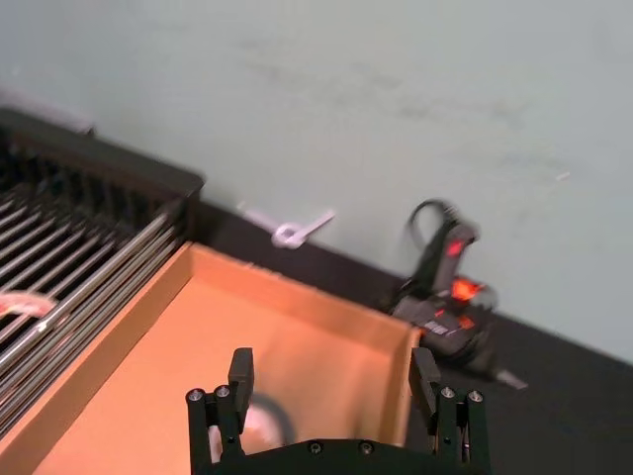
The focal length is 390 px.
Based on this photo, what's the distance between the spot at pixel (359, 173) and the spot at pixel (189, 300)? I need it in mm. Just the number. 182
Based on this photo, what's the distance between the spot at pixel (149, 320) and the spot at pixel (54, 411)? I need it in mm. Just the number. 86
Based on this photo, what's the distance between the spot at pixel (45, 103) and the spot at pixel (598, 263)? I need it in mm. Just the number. 585
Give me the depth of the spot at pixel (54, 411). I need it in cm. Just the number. 22.3
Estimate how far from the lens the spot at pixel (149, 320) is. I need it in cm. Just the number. 29.7
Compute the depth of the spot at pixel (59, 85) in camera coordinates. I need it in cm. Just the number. 42.3
